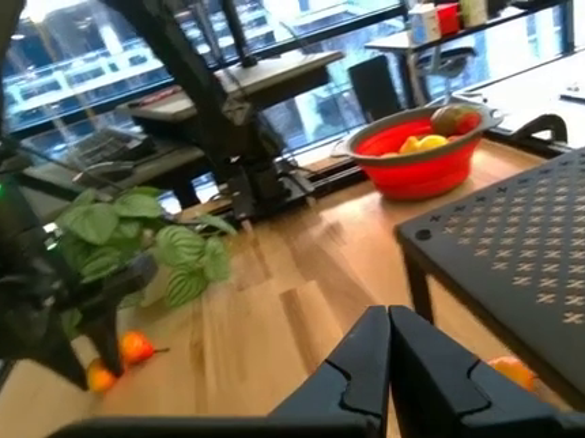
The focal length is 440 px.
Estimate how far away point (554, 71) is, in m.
3.816
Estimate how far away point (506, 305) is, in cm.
18.9
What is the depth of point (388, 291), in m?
0.450
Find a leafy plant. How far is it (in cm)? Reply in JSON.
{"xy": [120, 229], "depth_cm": 49.7}
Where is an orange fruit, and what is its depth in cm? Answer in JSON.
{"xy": [99, 376], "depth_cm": 41.9}
